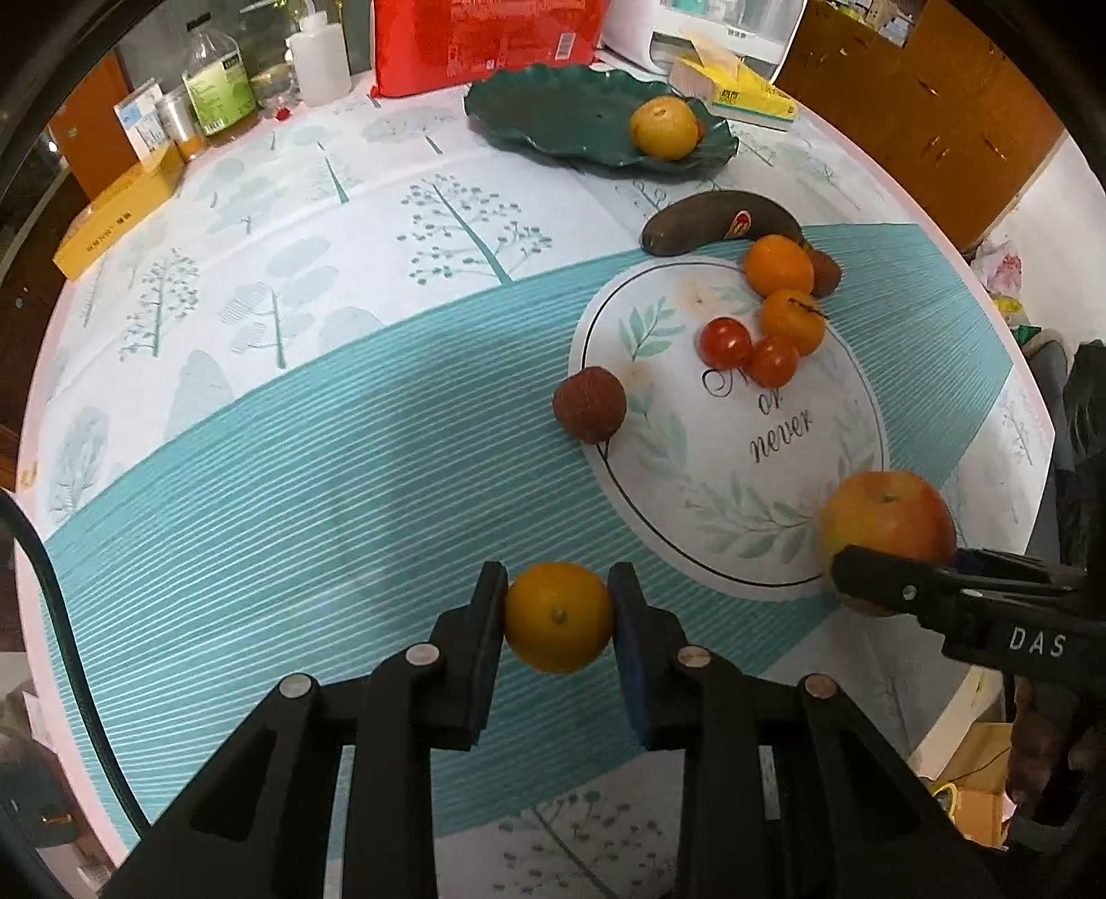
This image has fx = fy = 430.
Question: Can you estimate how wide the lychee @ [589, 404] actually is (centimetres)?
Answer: 3.1 centimetres

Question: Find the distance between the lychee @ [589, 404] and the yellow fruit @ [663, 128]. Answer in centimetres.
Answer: 24.8 centimetres

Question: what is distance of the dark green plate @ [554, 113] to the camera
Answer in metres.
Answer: 0.281 metres

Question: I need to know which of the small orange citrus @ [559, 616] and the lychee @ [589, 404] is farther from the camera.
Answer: The lychee

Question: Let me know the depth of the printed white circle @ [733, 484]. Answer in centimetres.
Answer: 18.7 centimetres

